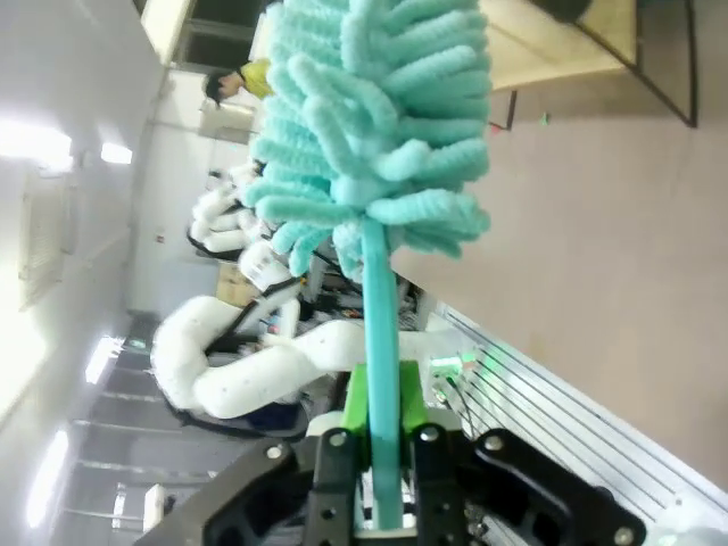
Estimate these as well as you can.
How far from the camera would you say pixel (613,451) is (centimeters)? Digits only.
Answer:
55.6
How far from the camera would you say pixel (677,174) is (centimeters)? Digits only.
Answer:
38.4
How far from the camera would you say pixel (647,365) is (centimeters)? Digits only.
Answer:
40.7
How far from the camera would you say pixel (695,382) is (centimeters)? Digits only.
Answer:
33.9
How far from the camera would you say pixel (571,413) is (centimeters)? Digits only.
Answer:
65.8
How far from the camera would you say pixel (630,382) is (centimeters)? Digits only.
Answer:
42.7
